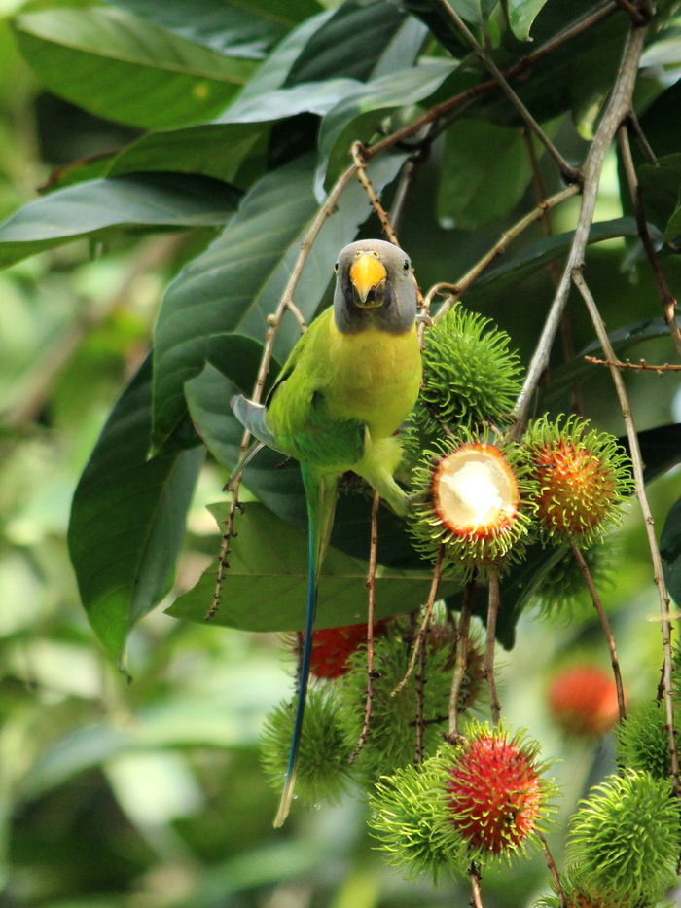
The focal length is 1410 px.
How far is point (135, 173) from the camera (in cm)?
79.2
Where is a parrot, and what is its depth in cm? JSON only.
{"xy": [342, 410], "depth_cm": 69.4}
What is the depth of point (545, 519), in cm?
59.7
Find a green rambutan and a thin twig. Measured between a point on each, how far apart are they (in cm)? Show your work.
Green rambutan: pixel (403, 697), depth ≈ 65.5 cm
Thin twig: pixel (584, 214), depth ≈ 61.8 cm
Gap in the image plane ≈ 23.1 cm
Depth gap = 65.5 − 61.8 = 3.7 cm
Straight-line distance = √(gap in the image plane² + depth gap²) = √(23.1² + 3.7²) = 23.4 cm
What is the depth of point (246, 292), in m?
0.725
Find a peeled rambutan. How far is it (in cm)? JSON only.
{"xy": [470, 503], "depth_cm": 58.0}
